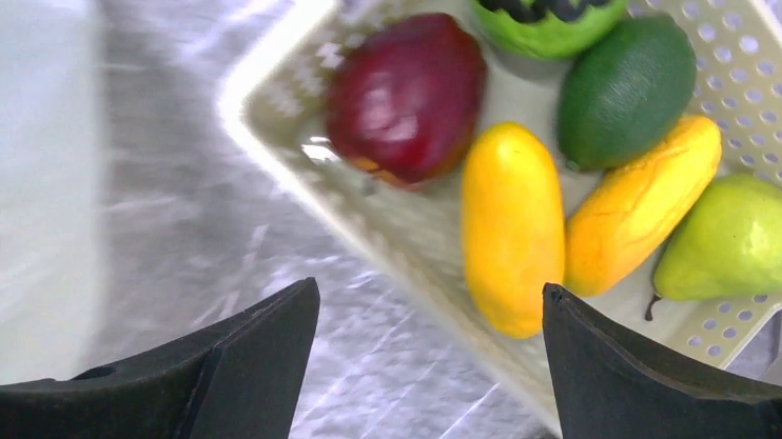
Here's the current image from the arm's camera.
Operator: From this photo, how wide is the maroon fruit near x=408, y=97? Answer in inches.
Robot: About 2.6 inches across.
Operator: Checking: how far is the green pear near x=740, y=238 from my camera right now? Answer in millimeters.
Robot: It's roughly 251 millimeters from the lens.
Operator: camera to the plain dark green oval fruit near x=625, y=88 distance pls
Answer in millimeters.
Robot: The camera is 223 millimeters from the plain dark green oval fruit near x=625, y=88.
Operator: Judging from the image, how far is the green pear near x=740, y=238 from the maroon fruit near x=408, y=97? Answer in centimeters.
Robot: Best guess: 19.7 centimeters.
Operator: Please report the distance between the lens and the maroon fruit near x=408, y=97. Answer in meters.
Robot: Approximately 0.196 meters.
